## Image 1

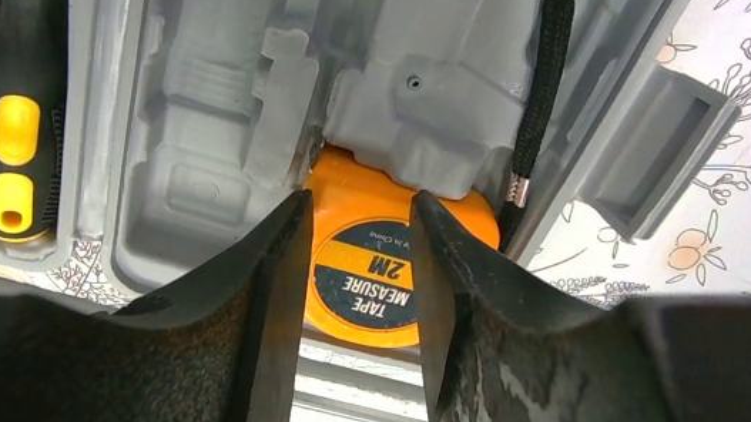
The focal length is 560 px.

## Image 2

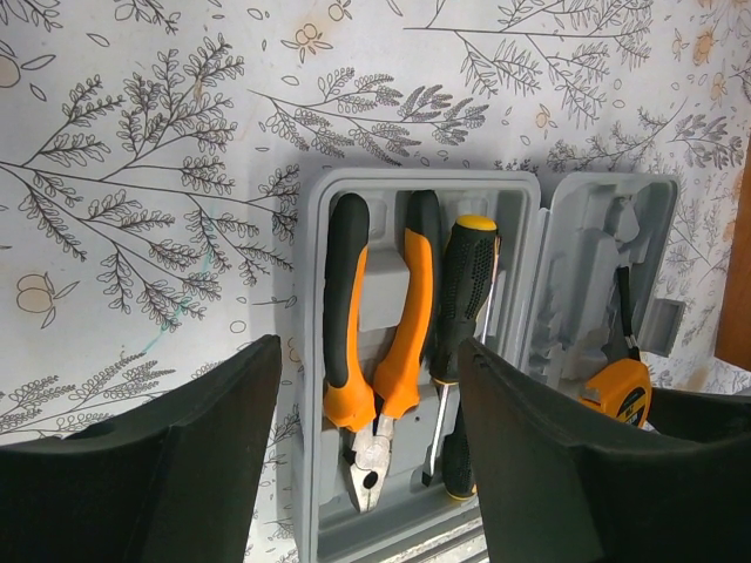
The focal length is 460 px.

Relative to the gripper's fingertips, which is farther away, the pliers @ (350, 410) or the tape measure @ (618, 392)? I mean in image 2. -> The tape measure
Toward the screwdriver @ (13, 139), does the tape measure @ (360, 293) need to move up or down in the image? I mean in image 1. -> Up
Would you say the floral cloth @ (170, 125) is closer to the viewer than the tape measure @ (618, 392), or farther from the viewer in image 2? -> Closer
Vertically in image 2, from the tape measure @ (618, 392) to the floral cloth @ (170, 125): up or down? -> Up
